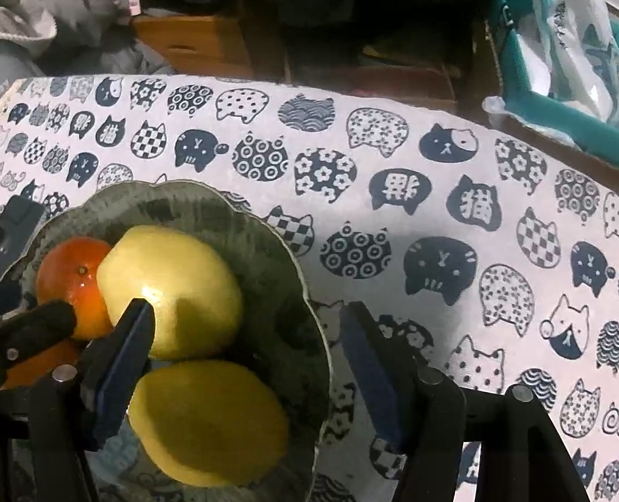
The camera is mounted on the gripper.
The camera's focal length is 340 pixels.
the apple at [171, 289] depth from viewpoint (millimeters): 148
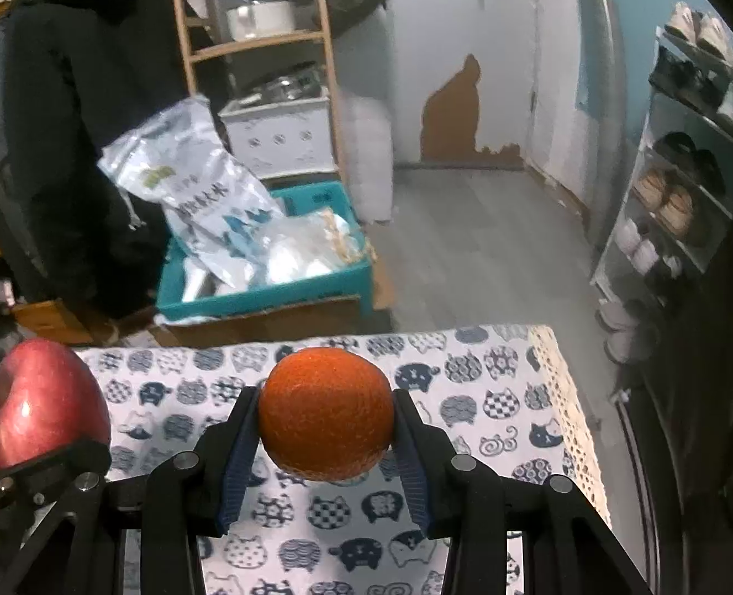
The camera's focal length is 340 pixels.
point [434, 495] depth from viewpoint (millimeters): 68
